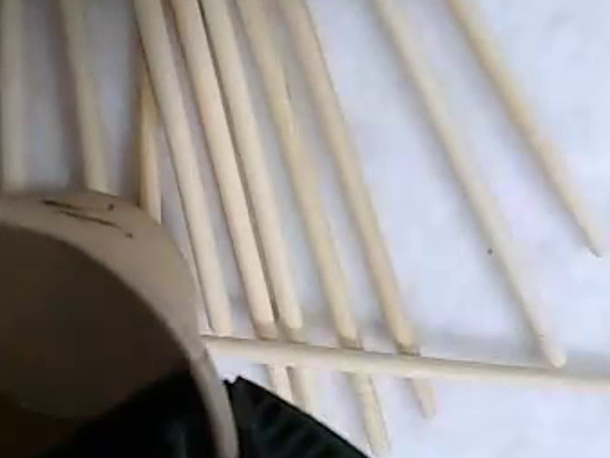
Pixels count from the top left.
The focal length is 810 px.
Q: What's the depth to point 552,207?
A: 7.5 inches
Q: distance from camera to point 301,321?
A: 7.7 inches
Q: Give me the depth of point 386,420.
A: 8.1 inches
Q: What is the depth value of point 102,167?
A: 7.1 inches
